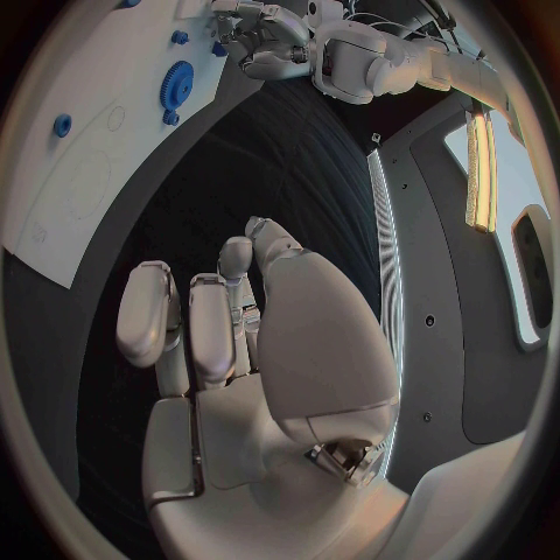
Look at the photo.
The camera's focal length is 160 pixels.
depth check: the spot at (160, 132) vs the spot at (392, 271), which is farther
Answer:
spot at (392, 271)
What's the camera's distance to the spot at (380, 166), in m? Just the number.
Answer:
2.12
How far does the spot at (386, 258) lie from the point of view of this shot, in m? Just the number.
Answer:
1.52
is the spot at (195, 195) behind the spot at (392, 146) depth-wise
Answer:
No
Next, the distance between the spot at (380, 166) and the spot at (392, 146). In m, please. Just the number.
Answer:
0.44
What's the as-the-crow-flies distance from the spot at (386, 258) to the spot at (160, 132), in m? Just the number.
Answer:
1.98
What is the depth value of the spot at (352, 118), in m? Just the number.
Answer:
2.02
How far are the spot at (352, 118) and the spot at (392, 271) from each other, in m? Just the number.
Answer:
2.30
